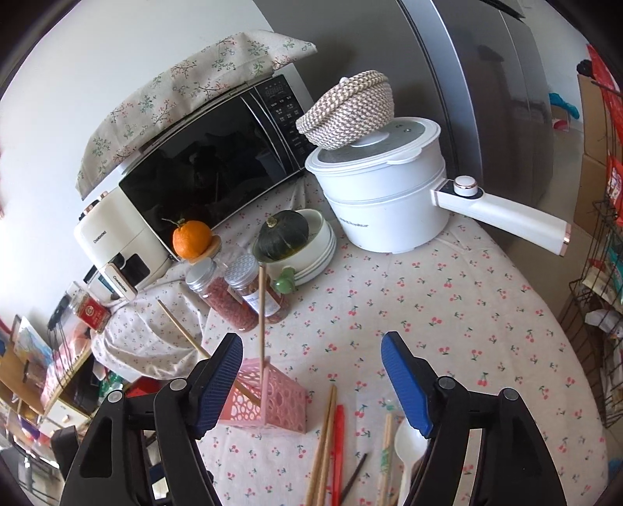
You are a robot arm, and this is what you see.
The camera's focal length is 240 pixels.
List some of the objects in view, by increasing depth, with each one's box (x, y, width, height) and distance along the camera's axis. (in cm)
1. white spoon: [394, 418, 34, 88], 19.2 cm
2. pink plastic basket: [219, 357, 87, 77], 23.8 cm
3. red chopstick: [331, 405, 14, 101], 24.0 cm
4. woven basket: [296, 70, 98, 80], 26.4 cm
5. white electric pot: [306, 118, 264, 138], 30.0 cm
6. glass jar: [185, 257, 74, 75], 33.5 cm
7. glass jar: [225, 254, 64, 70], 33.8 cm
8. white bowl: [252, 209, 81, 71], 40.3 cm
9. orange pumpkin: [172, 220, 40, 40], 40.4 cm
10. dark green pumpkin: [256, 210, 53, 51], 40.8 cm
11. black microwave oven: [119, 75, 196, 181], 45.5 cm
12. white air fryer: [74, 188, 97, 112], 45.6 cm

